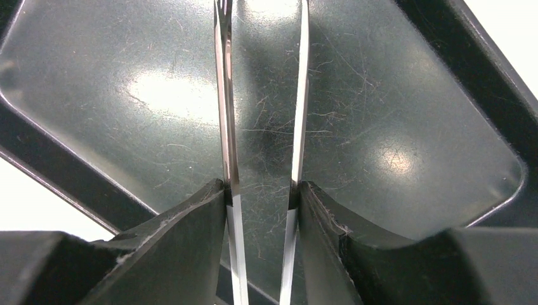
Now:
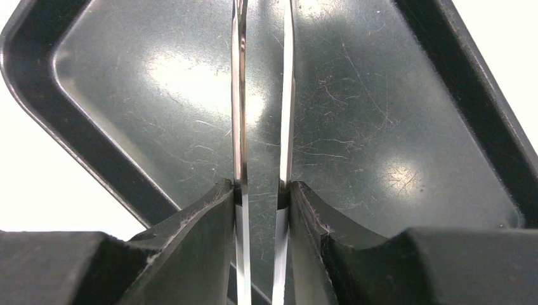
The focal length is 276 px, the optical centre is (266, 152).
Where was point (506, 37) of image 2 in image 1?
out of view
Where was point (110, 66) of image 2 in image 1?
[59, 71]
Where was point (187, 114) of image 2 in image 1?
[151, 111]
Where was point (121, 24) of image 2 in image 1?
[62, 22]
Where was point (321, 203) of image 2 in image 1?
on the gripper
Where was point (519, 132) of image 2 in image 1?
[508, 69]
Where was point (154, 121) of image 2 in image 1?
[117, 125]
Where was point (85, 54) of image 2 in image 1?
[29, 61]
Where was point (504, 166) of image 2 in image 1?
[497, 113]
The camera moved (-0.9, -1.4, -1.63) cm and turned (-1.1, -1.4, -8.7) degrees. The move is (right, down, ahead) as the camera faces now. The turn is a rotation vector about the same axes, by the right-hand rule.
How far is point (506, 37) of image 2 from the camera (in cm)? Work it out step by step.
In image 1: out of view, so can't triangulate
Estimated depth ~ 15.4 cm
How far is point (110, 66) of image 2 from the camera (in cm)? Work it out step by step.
In image 1: (59, 71)
Lens distortion: small
Without the rotation = (59, 71) rotated by (1.1, 1.4, 8.7) degrees = (83, 37)
Disparity in y = 37 - 66 = -29 px
Pixels from centre = 37 - 152 = -115 px
Depth = (focal length * move down - pixels from centre * move ahead) / disparity = (276 * (-1.4) - (-115) * (-1.63)) / (-29) = (-386.4 - 187.45) / (-29) = -573.85 / (-29) = 19.8 cm
